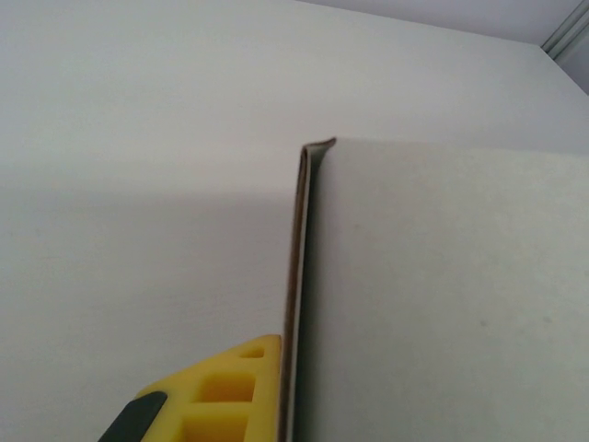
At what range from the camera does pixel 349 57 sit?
45.1 centimetres

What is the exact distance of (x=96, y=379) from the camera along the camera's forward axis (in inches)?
7.38

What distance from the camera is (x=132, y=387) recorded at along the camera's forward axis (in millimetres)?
190

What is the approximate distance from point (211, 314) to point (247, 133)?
0.551 feet

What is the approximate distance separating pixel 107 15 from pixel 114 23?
0.047 ft

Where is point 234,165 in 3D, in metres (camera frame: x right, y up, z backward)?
(-0.047, 0.046, -0.297)

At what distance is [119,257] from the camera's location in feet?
0.74

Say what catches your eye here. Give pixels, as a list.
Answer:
- paper box (442, 295)

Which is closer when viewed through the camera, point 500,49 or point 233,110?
point 233,110

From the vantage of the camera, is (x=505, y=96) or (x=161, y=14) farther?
(x=505, y=96)

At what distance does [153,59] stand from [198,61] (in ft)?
0.14

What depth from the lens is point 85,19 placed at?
342 mm

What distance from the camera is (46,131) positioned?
262 mm

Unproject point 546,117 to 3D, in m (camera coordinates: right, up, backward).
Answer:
(0.375, 0.152, -0.524)

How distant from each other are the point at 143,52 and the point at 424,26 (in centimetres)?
45.9

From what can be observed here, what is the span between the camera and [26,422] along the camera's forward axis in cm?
17.0

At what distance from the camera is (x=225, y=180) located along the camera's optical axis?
0.940 feet
